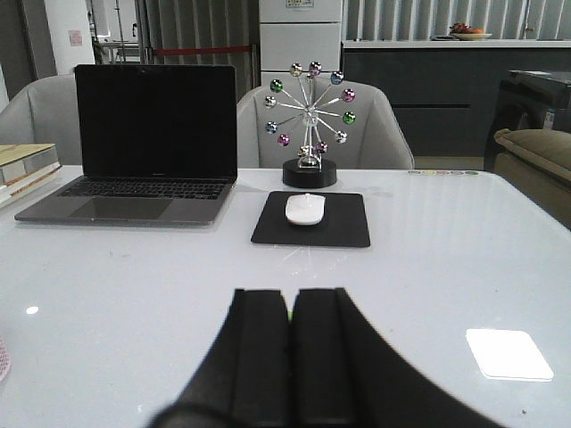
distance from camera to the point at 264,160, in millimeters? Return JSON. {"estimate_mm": 1116}
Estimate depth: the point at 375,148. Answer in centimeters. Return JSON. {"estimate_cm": 99.5}
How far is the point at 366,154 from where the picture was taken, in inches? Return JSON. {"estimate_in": 40.2}
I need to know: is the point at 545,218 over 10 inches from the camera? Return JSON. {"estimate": true}
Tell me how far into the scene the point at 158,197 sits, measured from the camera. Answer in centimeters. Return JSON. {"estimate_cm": 74.2}
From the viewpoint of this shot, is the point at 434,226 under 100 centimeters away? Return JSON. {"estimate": true}
